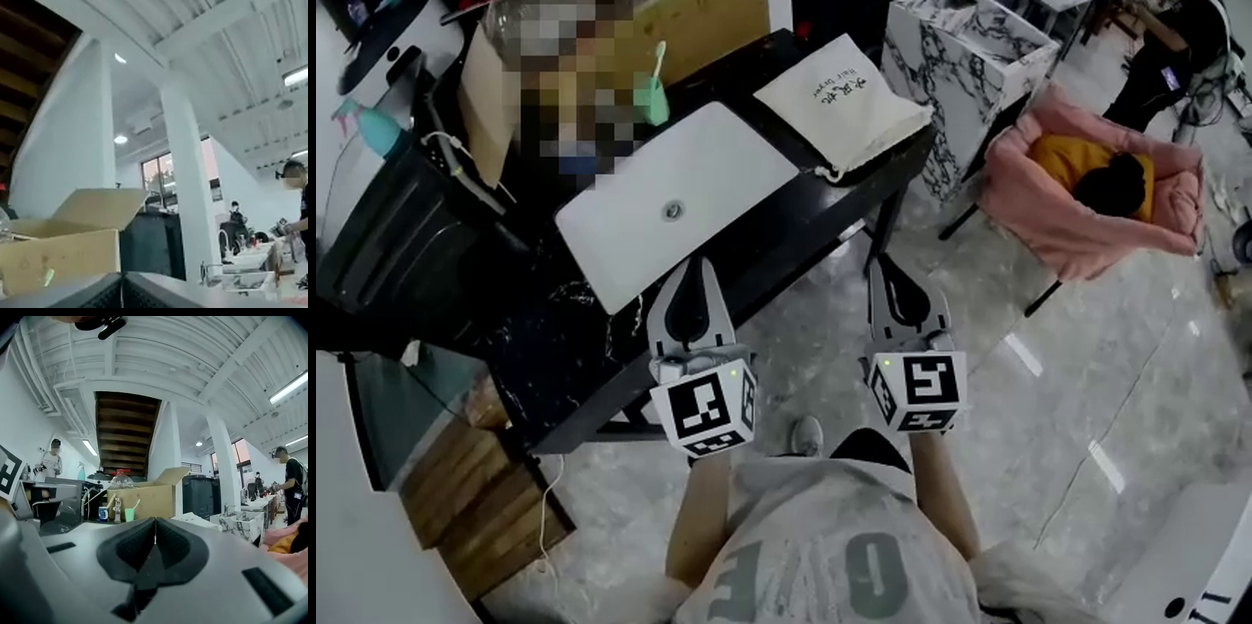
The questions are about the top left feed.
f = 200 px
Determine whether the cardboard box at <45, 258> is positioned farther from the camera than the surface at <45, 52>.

Nope

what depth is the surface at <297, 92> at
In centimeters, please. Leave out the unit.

284.9

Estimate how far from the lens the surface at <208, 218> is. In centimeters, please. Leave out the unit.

156.9

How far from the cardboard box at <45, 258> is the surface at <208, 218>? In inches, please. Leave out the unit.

52.3

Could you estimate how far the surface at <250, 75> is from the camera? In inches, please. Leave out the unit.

100.5

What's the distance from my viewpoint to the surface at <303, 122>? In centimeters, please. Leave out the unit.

384.8

